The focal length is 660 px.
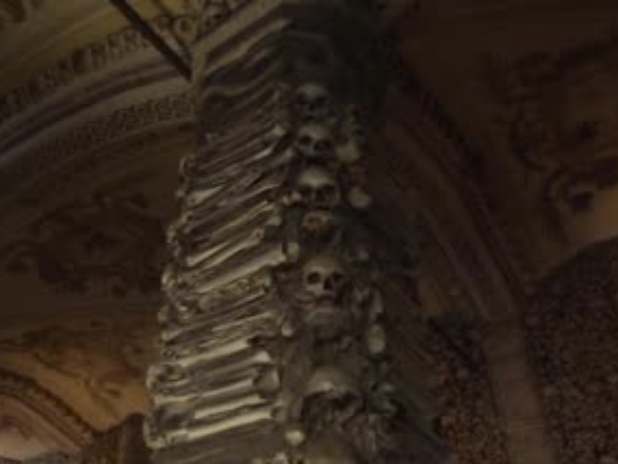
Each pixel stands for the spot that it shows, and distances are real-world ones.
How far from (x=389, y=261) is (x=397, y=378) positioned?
1.10 feet

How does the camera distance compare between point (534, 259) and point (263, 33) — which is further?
point (534, 259)

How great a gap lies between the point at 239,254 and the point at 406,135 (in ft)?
6.51

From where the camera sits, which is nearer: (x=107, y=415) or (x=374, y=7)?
(x=374, y=7)

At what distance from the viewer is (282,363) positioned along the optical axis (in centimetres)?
120

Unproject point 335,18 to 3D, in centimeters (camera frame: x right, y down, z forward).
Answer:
(7, -63, 202)

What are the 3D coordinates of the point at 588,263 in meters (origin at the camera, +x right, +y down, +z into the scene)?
(1.59, 0.19, 3.88)

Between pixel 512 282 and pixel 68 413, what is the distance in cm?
433

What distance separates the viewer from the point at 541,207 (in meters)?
3.91

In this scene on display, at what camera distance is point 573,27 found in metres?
3.05

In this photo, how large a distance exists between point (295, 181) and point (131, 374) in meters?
4.59

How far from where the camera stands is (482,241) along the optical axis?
381cm

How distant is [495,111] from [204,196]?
2.22 meters

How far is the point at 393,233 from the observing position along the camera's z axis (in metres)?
1.64

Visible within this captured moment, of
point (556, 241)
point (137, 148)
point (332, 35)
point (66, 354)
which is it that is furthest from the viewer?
point (66, 354)

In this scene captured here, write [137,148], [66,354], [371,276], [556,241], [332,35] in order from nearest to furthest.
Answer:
[371,276]
[332,35]
[137,148]
[556,241]
[66,354]

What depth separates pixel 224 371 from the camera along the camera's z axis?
4.24 ft

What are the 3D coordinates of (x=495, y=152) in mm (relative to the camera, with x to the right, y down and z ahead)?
(1004, -422, 3689)

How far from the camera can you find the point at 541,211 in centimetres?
392

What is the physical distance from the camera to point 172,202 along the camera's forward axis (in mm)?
3840

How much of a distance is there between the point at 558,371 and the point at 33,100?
10.1 feet

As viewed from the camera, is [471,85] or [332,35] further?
[471,85]

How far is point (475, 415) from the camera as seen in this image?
12.0ft
